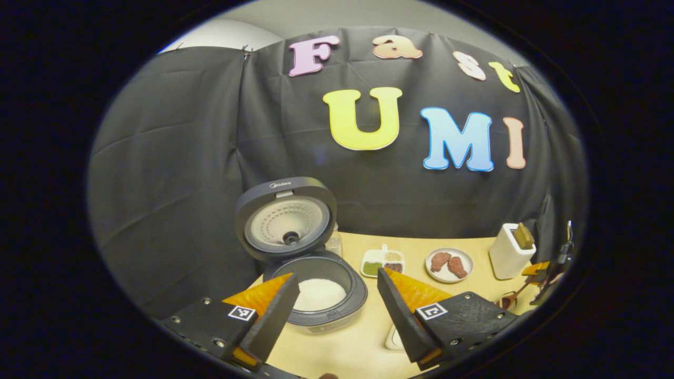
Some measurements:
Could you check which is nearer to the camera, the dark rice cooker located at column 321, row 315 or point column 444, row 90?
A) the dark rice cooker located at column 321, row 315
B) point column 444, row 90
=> A
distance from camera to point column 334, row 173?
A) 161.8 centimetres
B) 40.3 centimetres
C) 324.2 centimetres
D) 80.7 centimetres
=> D
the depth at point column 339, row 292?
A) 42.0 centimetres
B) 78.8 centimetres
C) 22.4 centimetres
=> A
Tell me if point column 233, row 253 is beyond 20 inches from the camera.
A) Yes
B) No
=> A
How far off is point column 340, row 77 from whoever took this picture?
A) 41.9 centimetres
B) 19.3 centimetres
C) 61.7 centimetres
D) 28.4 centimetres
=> C
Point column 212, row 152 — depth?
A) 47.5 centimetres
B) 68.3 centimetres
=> B
